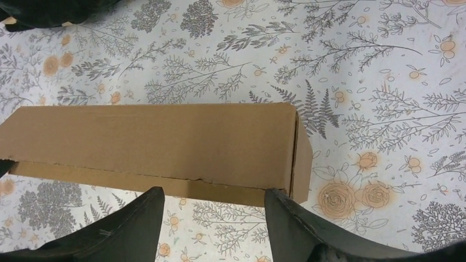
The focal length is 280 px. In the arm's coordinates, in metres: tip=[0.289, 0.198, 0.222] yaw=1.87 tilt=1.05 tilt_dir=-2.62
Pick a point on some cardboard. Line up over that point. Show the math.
Cardboard: at (215, 151)
Going straight down, the gripper lands at: (221, 194)
Gap right in the image ≈ -0.007 m
Gap up in the image ≈ 0.026 m
Image right, in the arm's axes = (cos(yaw), sin(yaw)) = (cos(1.87), sin(1.87)) = (-0.295, 0.956)
Image up, in the arm's axes = (-sin(yaw), cos(yaw)) = (-0.956, -0.295)
Move = gap right * image right + gap up * image up = -0.007 * (-0.295, 0.956) + 0.026 * (-0.956, -0.295) = (-0.023, -0.014) m
New position = tip + move = (0.289, 0.198) + (-0.023, -0.014) = (0.266, 0.184) m
Length of the move = sqrt((-0.023)^2 + (-0.014)^2) = 0.027 m
Lined up already (within 0.02 m)? 0.027 >= 0.02, so no
